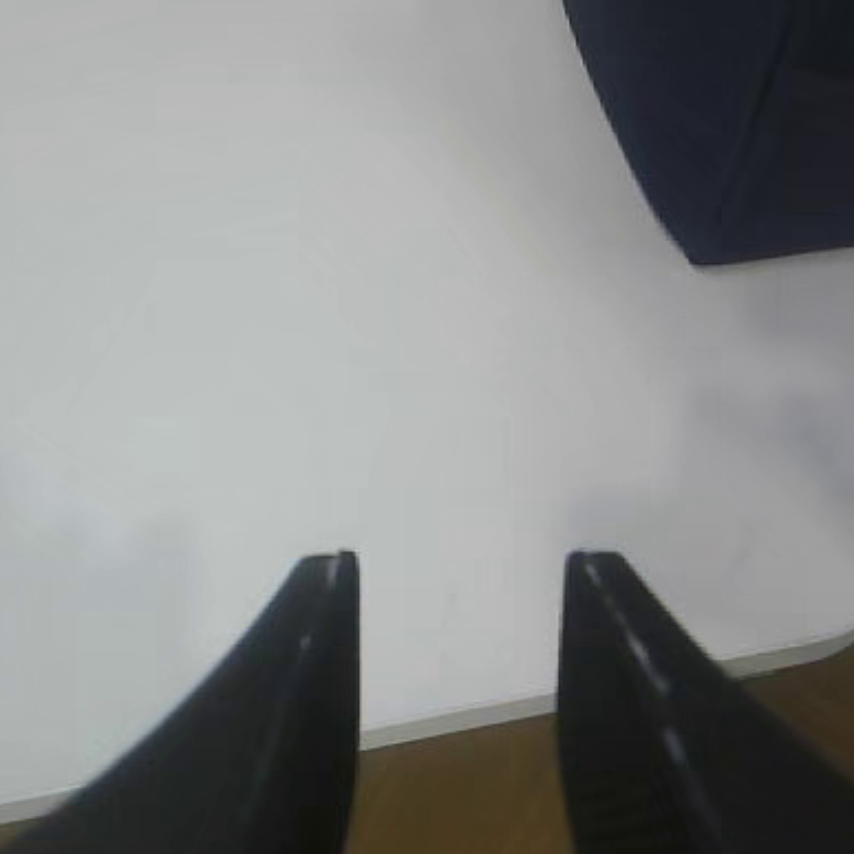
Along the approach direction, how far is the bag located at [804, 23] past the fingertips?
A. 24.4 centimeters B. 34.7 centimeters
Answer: A
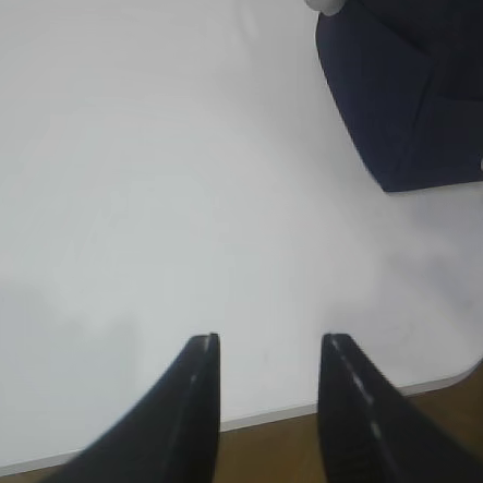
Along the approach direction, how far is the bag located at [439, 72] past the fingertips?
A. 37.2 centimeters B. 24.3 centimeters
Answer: B
